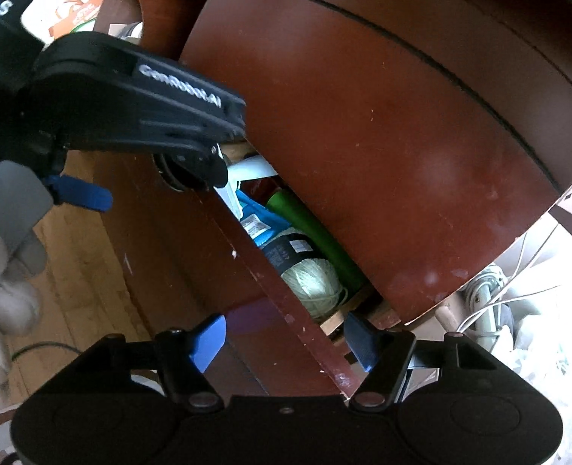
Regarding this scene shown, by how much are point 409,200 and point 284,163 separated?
0.09 m

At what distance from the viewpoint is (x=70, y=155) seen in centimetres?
66.0

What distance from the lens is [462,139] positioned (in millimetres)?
110

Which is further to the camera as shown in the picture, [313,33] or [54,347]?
[54,347]

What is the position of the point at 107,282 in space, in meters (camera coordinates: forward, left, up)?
(0.502, 0.367, -0.096)

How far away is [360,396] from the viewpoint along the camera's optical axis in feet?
0.19

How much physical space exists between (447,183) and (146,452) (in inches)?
6.01

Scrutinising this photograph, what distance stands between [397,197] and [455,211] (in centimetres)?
3.3

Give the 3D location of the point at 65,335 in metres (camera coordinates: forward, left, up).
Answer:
(0.381, 0.404, -0.176)

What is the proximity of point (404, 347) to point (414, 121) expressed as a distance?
10.7 cm

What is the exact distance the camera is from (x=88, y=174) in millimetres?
654

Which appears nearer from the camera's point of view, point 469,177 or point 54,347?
point 469,177

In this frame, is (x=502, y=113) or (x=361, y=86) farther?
(x=361, y=86)

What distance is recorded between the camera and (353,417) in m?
0.05

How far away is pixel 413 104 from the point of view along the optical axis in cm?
12.2

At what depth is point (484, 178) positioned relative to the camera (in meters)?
0.11

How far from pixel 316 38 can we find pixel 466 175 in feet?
0.40

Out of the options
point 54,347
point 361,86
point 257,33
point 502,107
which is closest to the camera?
point 502,107

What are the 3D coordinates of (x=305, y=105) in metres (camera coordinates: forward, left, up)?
(0.172, -0.012, 0.082)

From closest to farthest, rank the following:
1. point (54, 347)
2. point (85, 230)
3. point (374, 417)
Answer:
point (374, 417) < point (54, 347) < point (85, 230)

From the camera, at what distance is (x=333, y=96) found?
158mm

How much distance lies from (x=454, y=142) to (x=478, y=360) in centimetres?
9.5

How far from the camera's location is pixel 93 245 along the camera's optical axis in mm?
537
